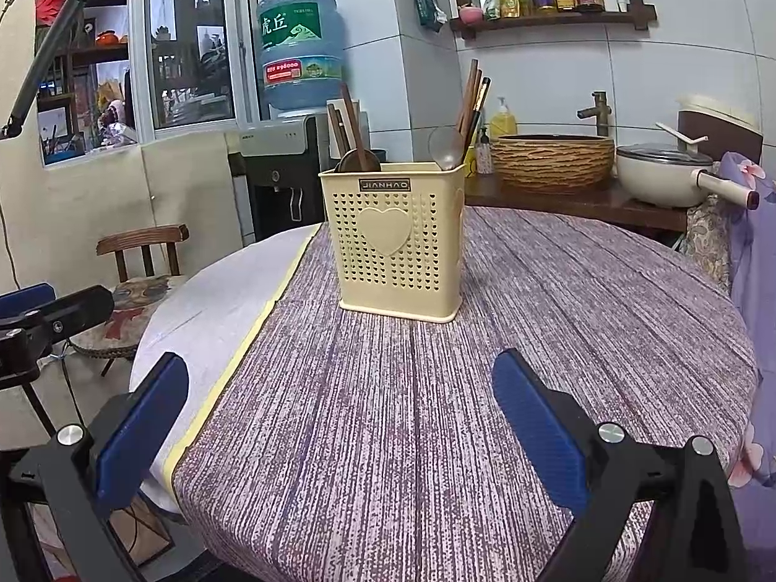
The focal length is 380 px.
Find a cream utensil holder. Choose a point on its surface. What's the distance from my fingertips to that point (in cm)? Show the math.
Where the fingertips would meet: pixel (342, 350), depth ≈ 12.9 cm
Cream utensil holder: pixel (394, 223), depth ≈ 36.4 cm
Forward = object depth − fingertip depth = 36.4 − 12.9 = 23.5 cm
Right of the fingertips ≈ 5.2 cm
Down from the fingertips ≈ -5.7 cm
Distance = √(forward² + right² + down²) = √(23.5² + 5.2² + (-5.7)²) = 24.7 cm
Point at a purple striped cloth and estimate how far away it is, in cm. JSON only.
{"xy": [356, 469], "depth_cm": 21.1}
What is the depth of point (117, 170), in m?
0.94
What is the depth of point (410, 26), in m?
1.05
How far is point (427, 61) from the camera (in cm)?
113.4
